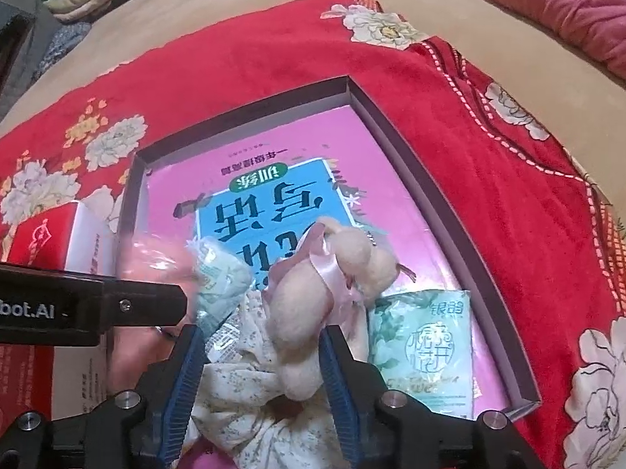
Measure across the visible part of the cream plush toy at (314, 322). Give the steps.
Physical size ~ 7.1 cm
Edge pixels: (288, 397), (350, 226)
Size in the image = sqrt((350 - 288)**2 + (397 - 226)**2) = 182 px
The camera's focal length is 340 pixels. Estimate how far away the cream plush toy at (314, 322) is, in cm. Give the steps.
Depth = focal length * physical size / size in the image = 340 * 7.1 / 182 = 13.3 cm
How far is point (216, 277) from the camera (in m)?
0.201
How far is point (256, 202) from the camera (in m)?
0.271
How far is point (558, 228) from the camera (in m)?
0.175
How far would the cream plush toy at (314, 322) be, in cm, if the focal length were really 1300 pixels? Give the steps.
Depth = focal length * physical size / size in the image = 1300 * 7.1 / 182 = 50.7 cm
